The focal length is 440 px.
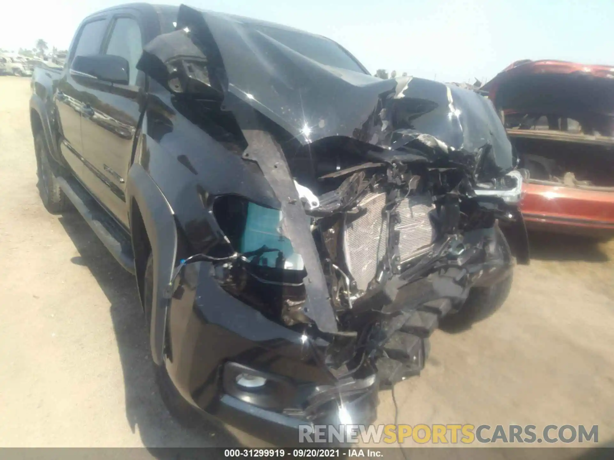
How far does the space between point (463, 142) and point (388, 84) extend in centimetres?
61

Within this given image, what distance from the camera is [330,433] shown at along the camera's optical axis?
153 centimetres

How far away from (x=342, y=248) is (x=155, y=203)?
2.63 feet

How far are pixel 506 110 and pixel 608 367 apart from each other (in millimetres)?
3781

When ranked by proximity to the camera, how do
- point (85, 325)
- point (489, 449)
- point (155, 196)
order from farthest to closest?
point (85, 325) > point (489, 449) > point (155, 196)

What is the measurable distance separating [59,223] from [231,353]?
3.54m

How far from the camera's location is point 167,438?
2006mm

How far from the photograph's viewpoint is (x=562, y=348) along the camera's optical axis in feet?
9.73

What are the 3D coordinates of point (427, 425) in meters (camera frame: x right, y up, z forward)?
(0.61, -1.00, 2.23)

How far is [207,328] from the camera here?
142 cm

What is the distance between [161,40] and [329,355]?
158 centimetres

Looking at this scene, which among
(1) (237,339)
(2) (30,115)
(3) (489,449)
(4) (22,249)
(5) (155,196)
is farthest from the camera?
(2) (30,115)

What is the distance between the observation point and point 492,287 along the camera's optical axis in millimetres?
2916

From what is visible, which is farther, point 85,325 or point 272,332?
point 85,325

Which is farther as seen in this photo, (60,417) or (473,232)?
(473,232)

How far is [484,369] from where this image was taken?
2697 mm

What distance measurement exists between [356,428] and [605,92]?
4880 millimetres

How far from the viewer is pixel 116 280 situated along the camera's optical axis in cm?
324

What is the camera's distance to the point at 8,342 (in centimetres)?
247

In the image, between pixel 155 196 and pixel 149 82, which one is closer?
pixel 155 196

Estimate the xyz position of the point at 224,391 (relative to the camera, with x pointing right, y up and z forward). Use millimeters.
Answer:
(-283, -551, 1492)

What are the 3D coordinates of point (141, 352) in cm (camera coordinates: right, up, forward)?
(-95, -70, 251)

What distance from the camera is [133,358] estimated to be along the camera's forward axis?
2451 millimetres
